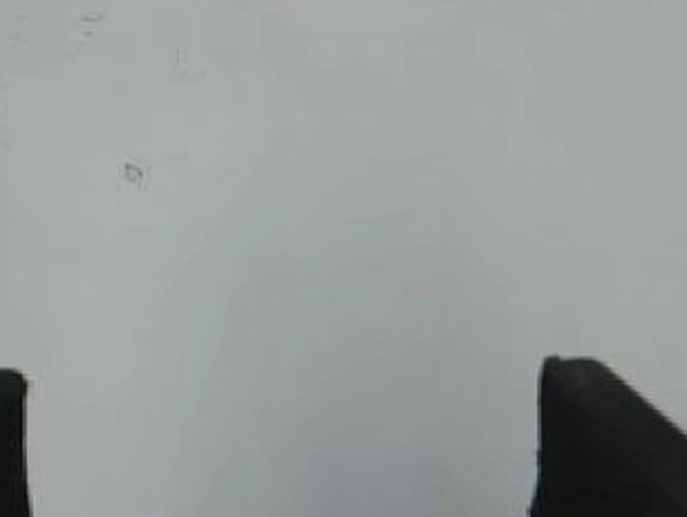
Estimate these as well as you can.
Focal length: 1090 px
The depth of the surface at column 334, row 437 is 353 mm.
The surface at column 433, row 292 and the surface at column 332, row 489 are 82 mm apart.
The nearer to the camera, of the surface at column 569, row 57 and the surface at column 403, row 285, is the surface at column 403, row 285.
The surface at column 332, row 489 sits 343 mm from the camera.
From the lens, the surface at column 433, row 292 is about 388 mm away.
From the look of it, the surface at column 670, row 254 is 407 mm from the camera.
The surface at column 10, row 292 has a depth from the camera of 369 mm.
The Euclidean distance from the surface at column 670, row 254 to the surface at column 334, row 437 measures 146 mm.
